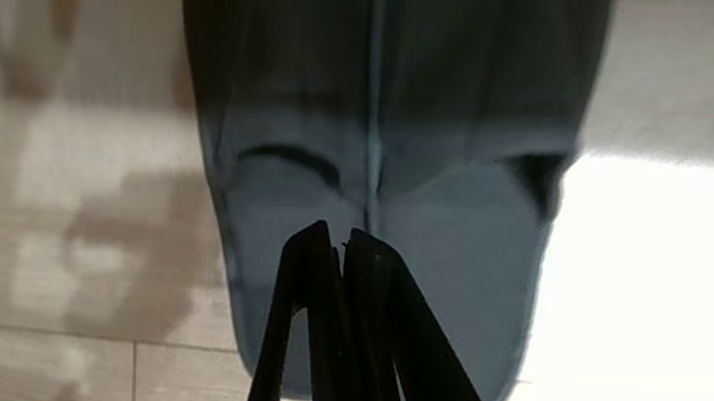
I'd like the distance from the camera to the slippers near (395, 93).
12.4 inches
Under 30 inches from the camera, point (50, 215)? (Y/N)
Y
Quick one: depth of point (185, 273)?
14.9 inches
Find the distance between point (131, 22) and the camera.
14.1 inches
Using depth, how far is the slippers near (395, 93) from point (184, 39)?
4.5 inches
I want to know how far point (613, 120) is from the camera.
14.6 inches
